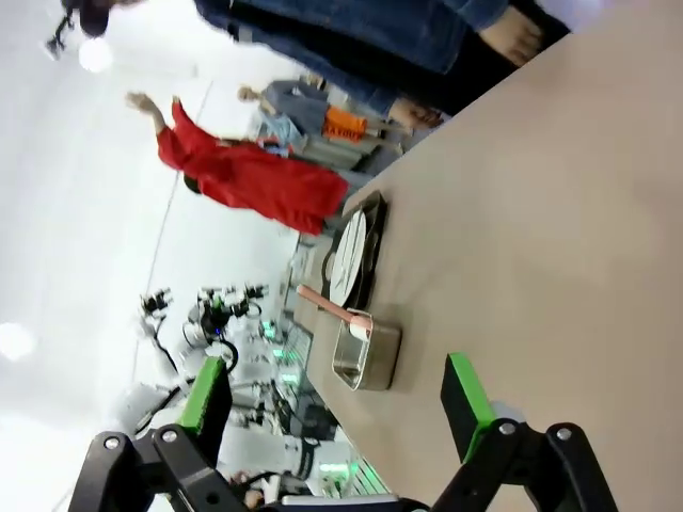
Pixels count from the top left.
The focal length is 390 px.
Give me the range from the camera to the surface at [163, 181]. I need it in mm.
4204 millimetres or so.

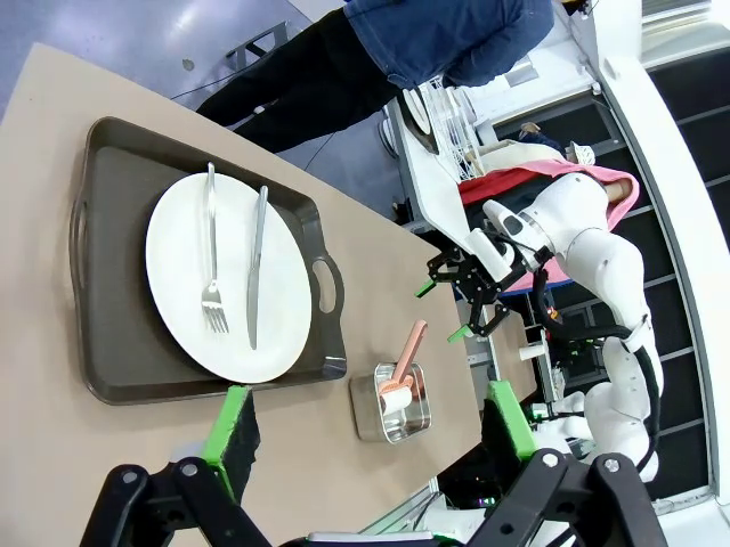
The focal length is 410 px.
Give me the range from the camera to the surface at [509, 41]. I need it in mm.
876 millimetres or so.

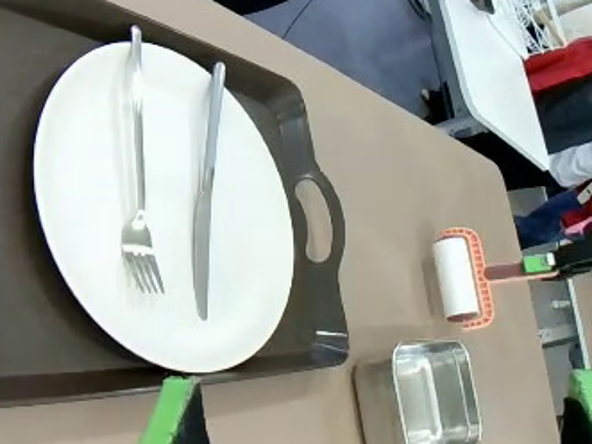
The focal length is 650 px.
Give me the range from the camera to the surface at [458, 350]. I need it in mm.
730 millimetres or so.

